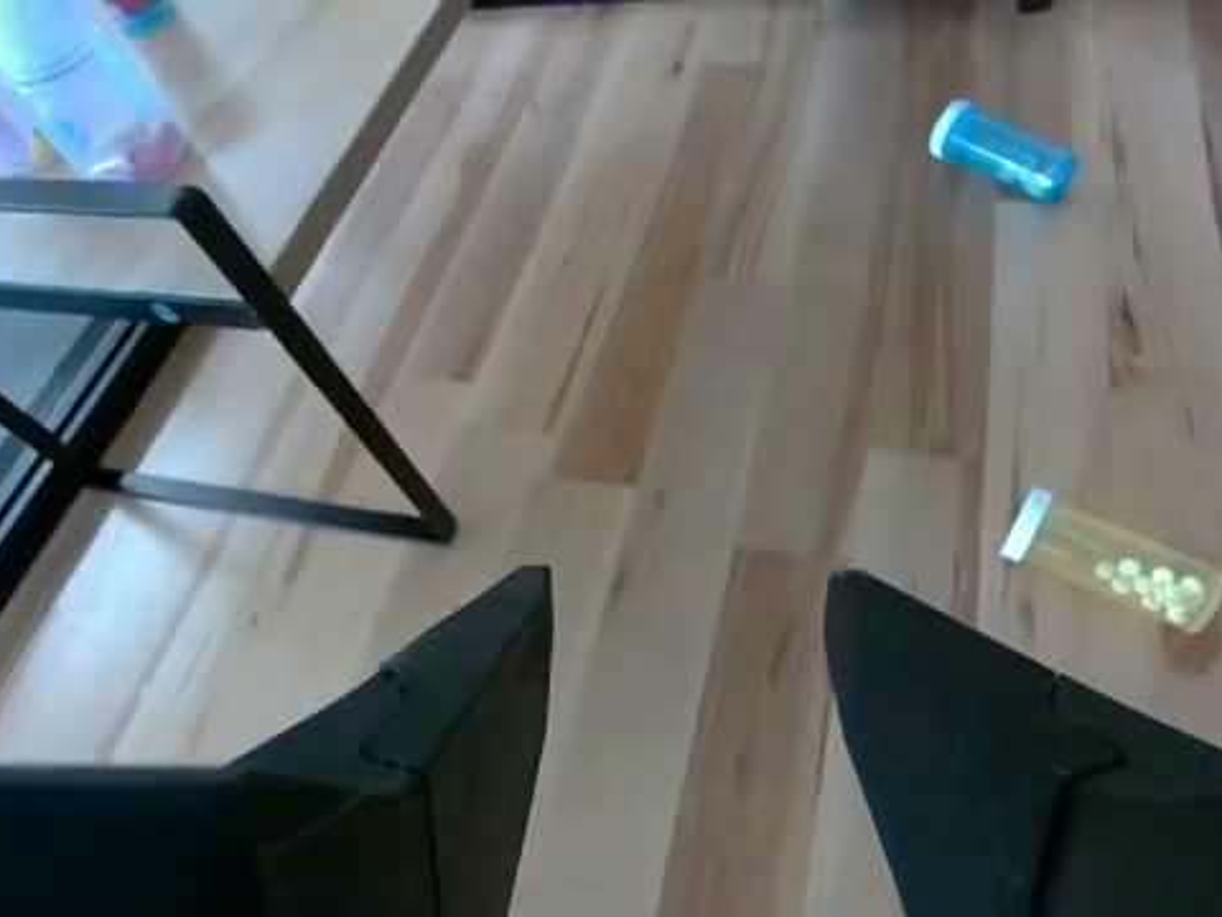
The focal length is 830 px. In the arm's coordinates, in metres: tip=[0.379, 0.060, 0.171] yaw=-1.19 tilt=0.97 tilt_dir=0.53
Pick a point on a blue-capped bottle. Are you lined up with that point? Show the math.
Blue-capped bottle: at (976, 141)
Going straight down, the gripper lands at: (785, 855)
Error right in the picture ≈ 0.120 m
Error up in the picture ≈ 0.294 m
Picture right, in the arm's axes = (cos(yaw), sin(yaw)) = (cos(-1.19), sin(-1.19)) = (0.372, -0.928)
Picture up, in the arm's axes = (-sin(yaw), cos(yaw)) = (0.928, 0.372)
Move = error right · picture right + error up · picture up = 0.120 · (0.372, -0.928) + 0.294 · (0.928, 0.372) = (0.317, -0.002) m
Goal = tip + move = (0.379, 0.060) + (0.317, -0.002) = (0.696, 0.058) m
Length of the move = √(0.317² + (-0.002)²) = 0.317 m
Lined up (within 0.02 m)? 0.317 ≥ 0.02, so no
